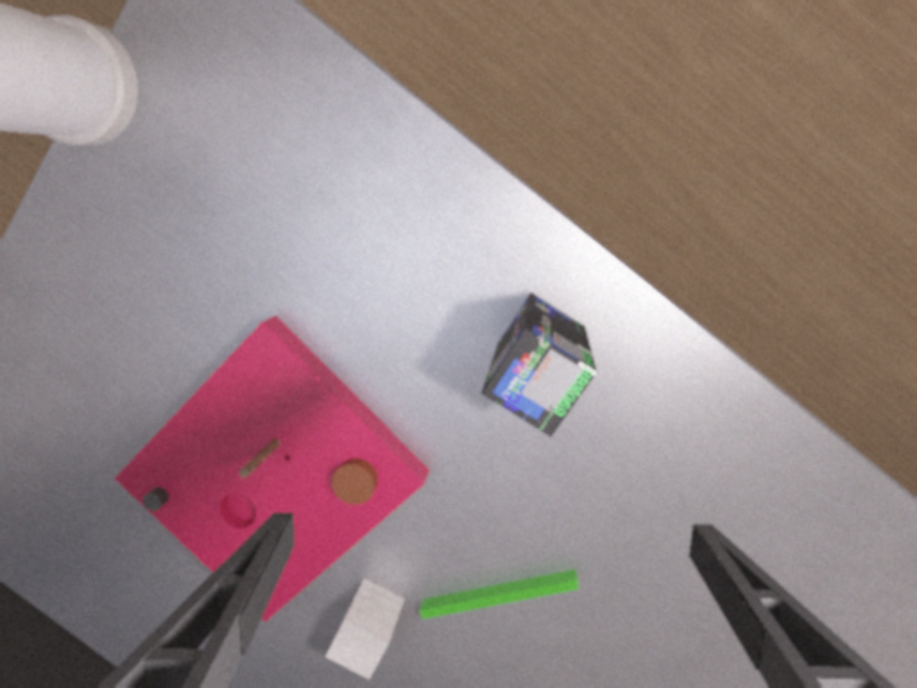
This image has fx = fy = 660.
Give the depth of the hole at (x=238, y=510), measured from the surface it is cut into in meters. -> 0.014
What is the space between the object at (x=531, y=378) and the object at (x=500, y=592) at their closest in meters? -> 0.167
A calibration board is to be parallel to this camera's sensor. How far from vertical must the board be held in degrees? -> 74
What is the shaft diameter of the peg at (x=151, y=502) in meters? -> 0.016
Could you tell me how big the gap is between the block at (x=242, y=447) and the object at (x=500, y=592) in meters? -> 0.081
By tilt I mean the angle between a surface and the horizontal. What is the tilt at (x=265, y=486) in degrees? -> 0
